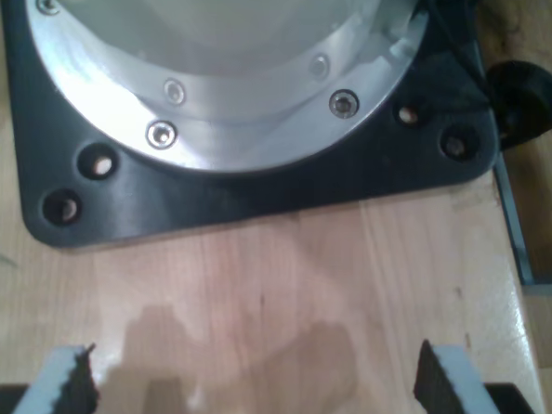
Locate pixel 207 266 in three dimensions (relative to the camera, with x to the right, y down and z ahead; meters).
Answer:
(-0.021, 0.018, 0.174)

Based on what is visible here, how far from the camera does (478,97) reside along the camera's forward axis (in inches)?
6.91

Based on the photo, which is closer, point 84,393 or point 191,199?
point 84,393

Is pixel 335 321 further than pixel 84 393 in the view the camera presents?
Yes

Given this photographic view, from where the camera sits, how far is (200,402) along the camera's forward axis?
0.168 meters

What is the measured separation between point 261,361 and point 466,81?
0.106m

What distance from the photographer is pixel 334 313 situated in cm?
17.2

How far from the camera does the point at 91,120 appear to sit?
0.541ft

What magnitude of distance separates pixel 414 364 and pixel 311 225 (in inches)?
2.01

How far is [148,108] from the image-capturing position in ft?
0.539

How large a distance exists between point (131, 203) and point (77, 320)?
39mm

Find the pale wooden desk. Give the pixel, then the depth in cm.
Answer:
(278, 286), 17.3 cm

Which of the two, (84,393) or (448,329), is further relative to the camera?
(448,329)

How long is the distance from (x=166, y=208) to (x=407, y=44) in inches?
3.39

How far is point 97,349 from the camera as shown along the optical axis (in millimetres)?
171

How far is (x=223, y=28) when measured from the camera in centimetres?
11.9

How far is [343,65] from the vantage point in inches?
6.34

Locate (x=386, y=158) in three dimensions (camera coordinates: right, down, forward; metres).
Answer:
(0.034, -0.015, 0.173)
